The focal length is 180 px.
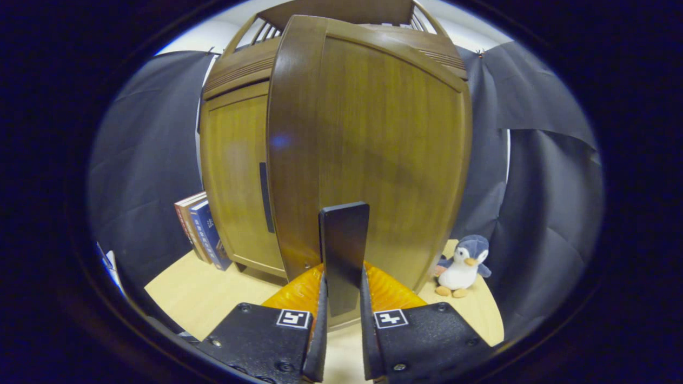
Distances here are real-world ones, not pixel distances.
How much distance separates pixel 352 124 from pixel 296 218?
0.091 m

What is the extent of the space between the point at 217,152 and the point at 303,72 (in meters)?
0.197

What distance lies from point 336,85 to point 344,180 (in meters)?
0.083

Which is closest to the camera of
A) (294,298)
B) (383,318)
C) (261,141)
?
(383,318)

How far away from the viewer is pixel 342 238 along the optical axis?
105 mm

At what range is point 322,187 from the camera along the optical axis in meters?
0.130

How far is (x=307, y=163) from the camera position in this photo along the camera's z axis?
12.2 cm

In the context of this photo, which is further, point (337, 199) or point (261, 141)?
point (261, 141)

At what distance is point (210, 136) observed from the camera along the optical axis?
0.200 m

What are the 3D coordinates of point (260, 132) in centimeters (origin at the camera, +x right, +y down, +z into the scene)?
(-10.2, -8.5, 19.0)

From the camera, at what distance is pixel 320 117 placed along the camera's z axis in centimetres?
11.2

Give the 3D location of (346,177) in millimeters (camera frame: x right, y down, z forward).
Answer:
(4, -12, 129)

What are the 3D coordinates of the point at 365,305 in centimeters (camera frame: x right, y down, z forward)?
(1.3, 7.2, 7.6)

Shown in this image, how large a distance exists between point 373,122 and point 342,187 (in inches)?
2.39

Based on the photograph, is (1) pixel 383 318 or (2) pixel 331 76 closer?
(1) pixel 383 318

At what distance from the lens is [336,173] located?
127 mm

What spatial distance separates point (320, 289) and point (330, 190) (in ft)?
0.270

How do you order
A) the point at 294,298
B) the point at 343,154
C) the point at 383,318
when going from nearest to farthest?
the point at 383,318, the point at 294,298, the point at 343,154

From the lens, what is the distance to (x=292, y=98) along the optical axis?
0.104 metres

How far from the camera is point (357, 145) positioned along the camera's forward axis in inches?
4.76

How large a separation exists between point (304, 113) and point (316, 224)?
0.096 metres

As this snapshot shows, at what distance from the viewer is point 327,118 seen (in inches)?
4.43

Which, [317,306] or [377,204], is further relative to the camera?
[377,204]
